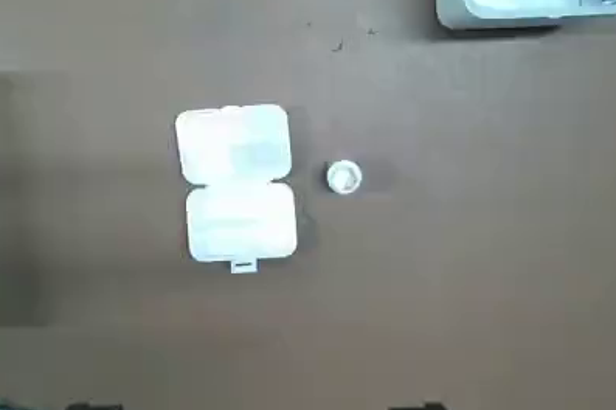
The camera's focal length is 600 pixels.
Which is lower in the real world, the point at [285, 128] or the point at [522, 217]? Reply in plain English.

The point at [522, 217] is lower.

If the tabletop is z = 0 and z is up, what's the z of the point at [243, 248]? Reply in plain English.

Its height is 2.1 centimeters.

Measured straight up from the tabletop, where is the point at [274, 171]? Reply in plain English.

It's 1.5 centimeters up.

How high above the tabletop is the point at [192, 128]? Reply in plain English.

It's 2.0 centimeters up.

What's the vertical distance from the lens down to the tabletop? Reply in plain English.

The camera is at 61.8 centimeters.

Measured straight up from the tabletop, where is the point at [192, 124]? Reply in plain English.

It's 2.0 centimeters up.

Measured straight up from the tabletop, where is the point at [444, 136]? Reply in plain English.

Its height is 0.0 centimeters.

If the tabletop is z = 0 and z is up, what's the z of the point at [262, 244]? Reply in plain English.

Its height is 1.9 centimeters.

